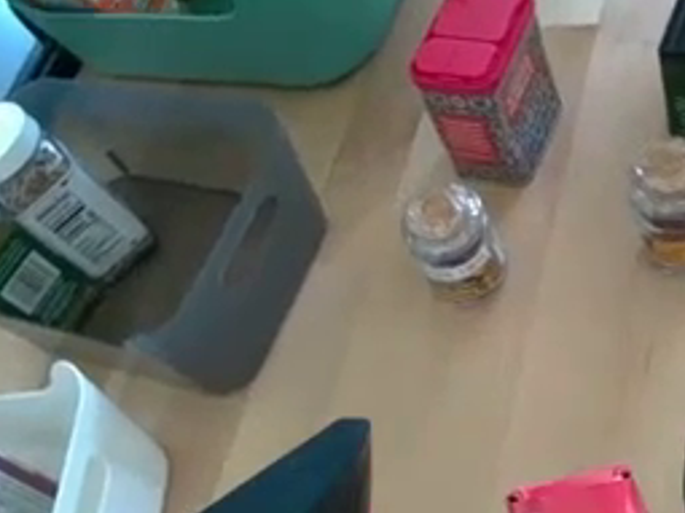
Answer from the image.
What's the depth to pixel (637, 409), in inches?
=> about 14.6 in
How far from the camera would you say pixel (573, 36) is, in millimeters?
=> about 502 mm
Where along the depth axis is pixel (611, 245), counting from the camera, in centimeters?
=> about 41.9 cm
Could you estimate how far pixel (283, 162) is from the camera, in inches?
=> about 17.5 in
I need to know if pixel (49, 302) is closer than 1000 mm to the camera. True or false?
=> true
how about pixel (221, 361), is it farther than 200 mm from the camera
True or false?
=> true
